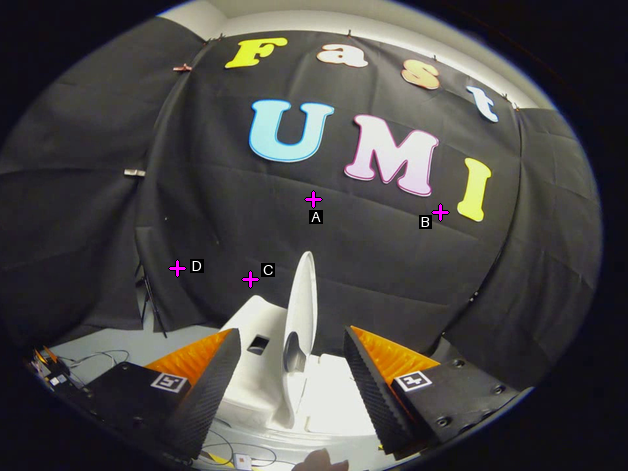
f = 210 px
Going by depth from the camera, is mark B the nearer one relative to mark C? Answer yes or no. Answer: Yes
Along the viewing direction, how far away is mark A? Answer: 870 mm
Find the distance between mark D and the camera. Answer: 983 mm
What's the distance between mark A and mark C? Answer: 540 mm
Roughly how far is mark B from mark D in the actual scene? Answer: 1383 mm
